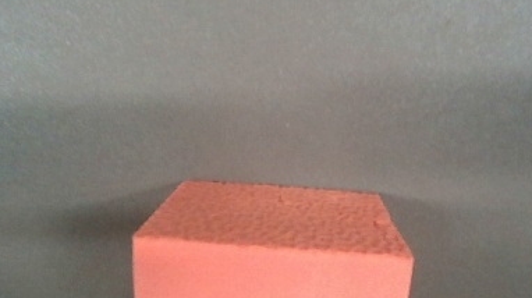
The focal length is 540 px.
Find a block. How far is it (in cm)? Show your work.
Pixel: (270, 287)
Opposite edges: (135, 293), (410, 284)
Apparent span = √((410 − 135)² + (293 − 284)²) = 275 px
Real span ≈ 5.9 cm
Distance from the camera = focal length × real span / apparent span = 540 × 5.9 / 275 = 11.6 cm
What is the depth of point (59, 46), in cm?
15.3
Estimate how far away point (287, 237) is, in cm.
12.1
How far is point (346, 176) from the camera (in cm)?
16.2
